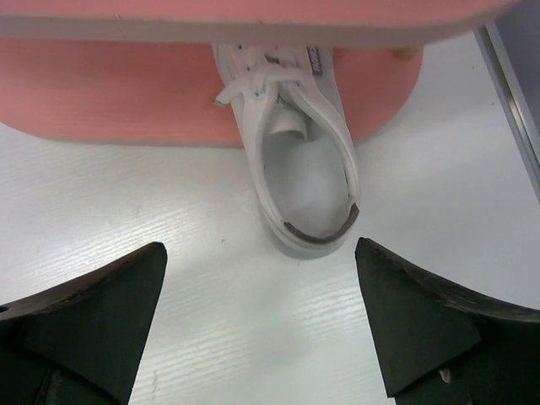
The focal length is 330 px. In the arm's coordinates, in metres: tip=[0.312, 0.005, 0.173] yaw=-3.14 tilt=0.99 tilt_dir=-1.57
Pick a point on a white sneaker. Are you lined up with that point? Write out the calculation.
White sneaker: at (282, 93)
Spot straight below the gripper: (265, 245)
Error right in the picture ≈ 0.012 m
Error up in the picture ≈ 0.093 m
Picture right, in the arm's axes = (cos(yaw), sin(yaw)) = (cos(-3.14), sin(-3.14)) = (-1.000, -0.002)
Picture up, in the arm's axes = (-sin(yaw), cos(yaw)) = (0.002, -1.000)
Move = error right · picture right + error up · picture up = 0.012 · (-1.000, -0.002) + 0.093 · (0.002, -1.000) = (-0.012, -0.093) m
New position = tip + move = (0.312, 0.005) + (-0.012, -0.093) = (0.300, -0.088) m
Distance to move = √((-0.012)² + (-0.093)²) = 0.094 m
Lined up (within 0.02 m)? 0.094 ≥ 0.02, so no
